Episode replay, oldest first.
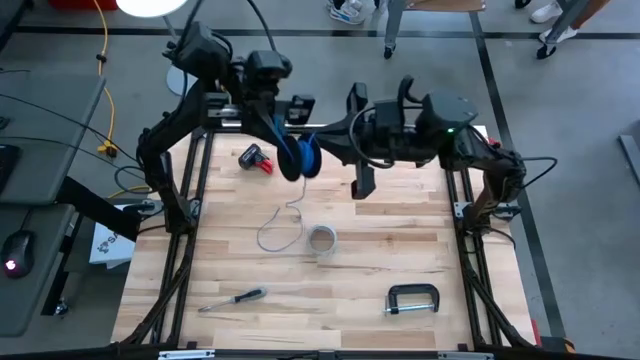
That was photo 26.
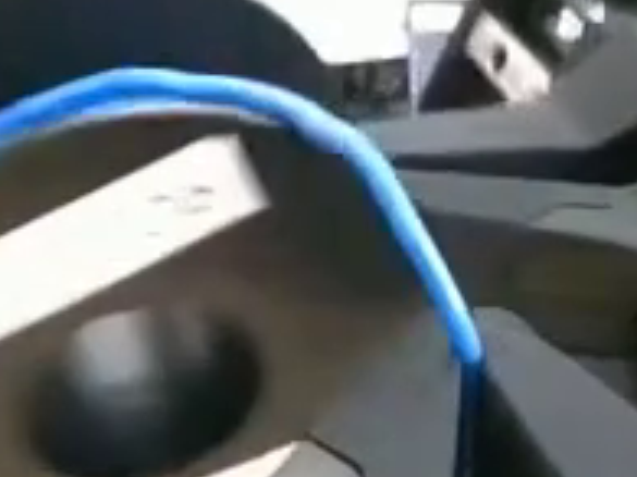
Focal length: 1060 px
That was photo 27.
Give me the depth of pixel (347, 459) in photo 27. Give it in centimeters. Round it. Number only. 7
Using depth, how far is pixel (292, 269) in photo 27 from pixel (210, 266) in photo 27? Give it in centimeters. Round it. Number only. 1
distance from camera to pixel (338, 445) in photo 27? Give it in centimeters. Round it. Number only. 7
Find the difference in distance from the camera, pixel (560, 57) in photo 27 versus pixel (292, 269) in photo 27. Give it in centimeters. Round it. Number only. 8
